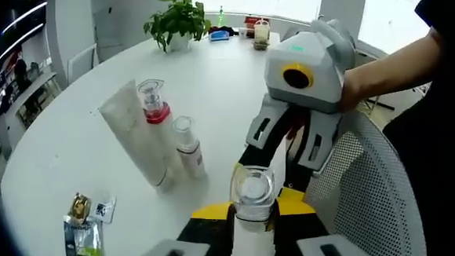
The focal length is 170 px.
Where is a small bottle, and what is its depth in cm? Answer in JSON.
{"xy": [188, 144], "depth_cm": 21.1}
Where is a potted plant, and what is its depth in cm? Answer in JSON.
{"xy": [183, 22], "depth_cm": 69.7}
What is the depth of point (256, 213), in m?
0.10
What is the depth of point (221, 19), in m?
1.45
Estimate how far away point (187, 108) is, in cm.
42.5
